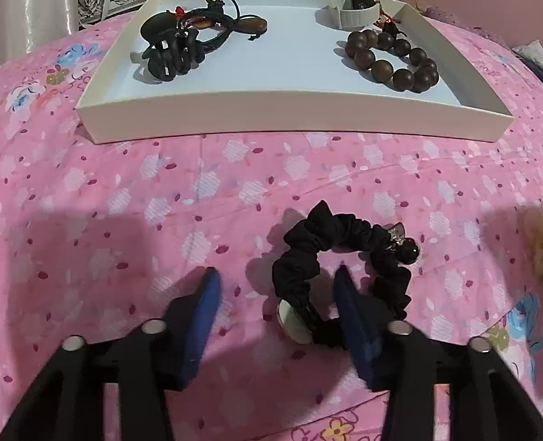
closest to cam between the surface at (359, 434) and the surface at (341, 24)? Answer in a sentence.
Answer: Of the surface at (359, 434) and the surface at (341, 24), the shallower in depth is the surface at (359, 434).
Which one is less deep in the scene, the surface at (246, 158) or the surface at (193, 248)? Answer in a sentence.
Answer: The nearer to the camera, of the surface at (246, 158) and the surface at (193, 248), is the surface at (193, 248).
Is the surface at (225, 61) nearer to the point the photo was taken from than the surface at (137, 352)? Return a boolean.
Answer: False
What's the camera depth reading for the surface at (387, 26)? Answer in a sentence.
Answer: The distance between the camera and the surface at (387, 26) comes out to 25.2 cm.
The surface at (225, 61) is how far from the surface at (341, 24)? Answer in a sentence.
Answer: A straight line from the surface at (341, 24) to the surface at (225, 61) would be 14.7 cm long.
